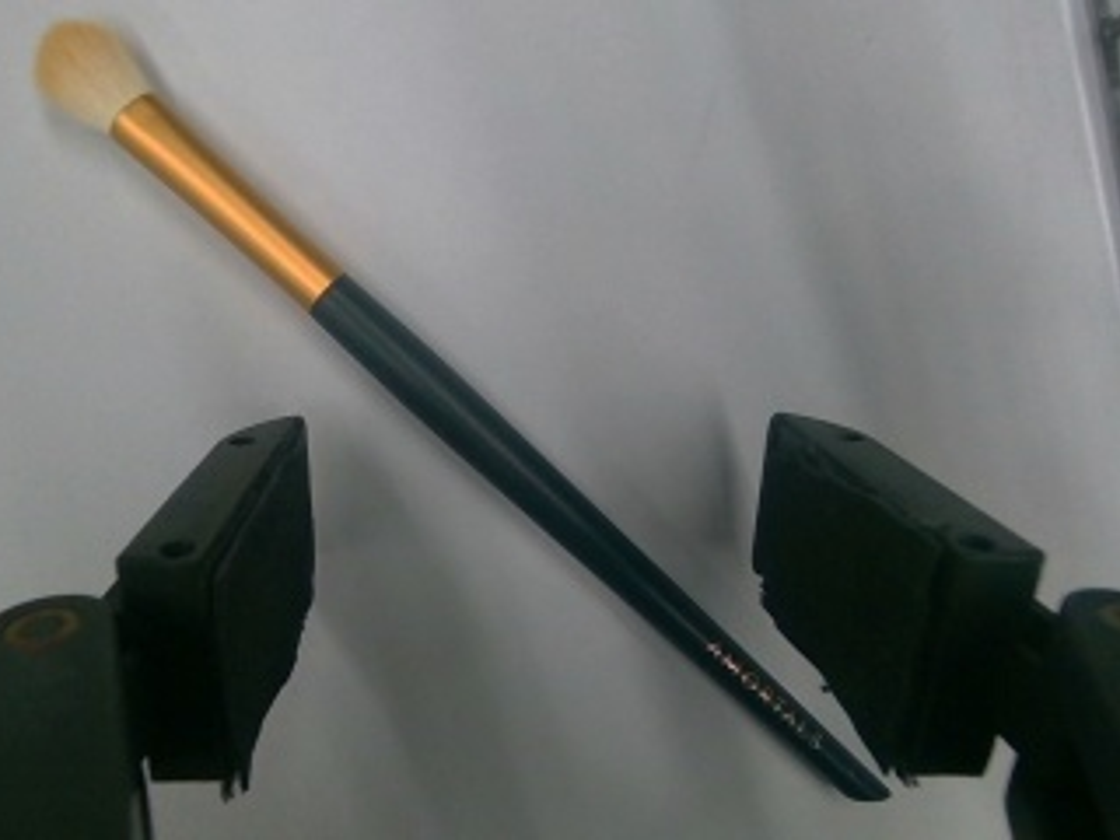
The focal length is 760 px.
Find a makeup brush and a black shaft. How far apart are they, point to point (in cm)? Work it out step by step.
Makeup brush: at (89, 78), depth ≈ 9.6 cm
Black shaft: at (428, 390), depth ≈ 10.2 cm
Gap across the image ≈ 5.8 cm
Depth gap = 10.2 - 9.6 = 0.6 cm
Distance = √(gap across the image² + depth gap²) = √(5.8² + 0.6²) = 5.8 cm
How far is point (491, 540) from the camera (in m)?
0.111
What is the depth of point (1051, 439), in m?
0.110
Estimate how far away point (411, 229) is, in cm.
10.6
